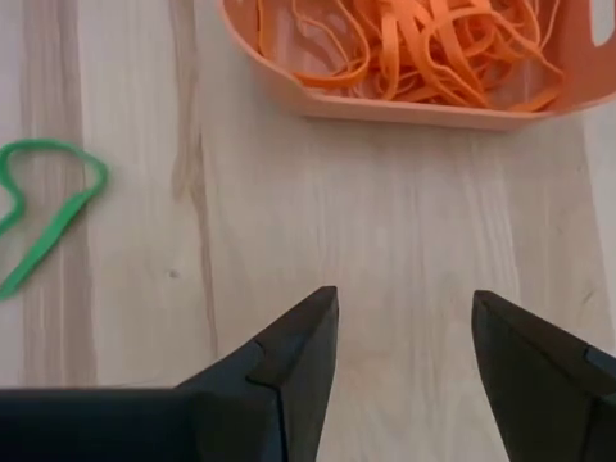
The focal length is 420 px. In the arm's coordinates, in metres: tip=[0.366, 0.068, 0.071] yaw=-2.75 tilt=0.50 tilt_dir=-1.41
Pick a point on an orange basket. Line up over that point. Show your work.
Orange basket: at (601, 68)
Where the gripper would land: (371, 297)
Gap right in the picture ~ 0.089 m
Gap up in the picture ~ 0.093 m
Picture right, in the arm's axes = (cos(yaw), sin(yaw)) = (cos(-2.75), sin(-2.75)) = (-0.924, -0.382)
Picture up, in the arm's axes = (-sin(yaw), cos(yaw)) = (0.382, -0.924)
Move = gap right * picture right + gap up * picture up = 0.089 * (-0.924, -0.382) + 0.093 * (0.382, -0.924) = (-0.047, -0.120) m
Goal = tip + move = (0.366, 0.068) + (-0.047, -0.120) = (0.319, -0.052) m
Distance to move = sqrt((-0.047)**2 + (-0.120)**2) = 0.129 m
Lined up before the move (within 0.02 m)? 0.129 >= 0.02, so no
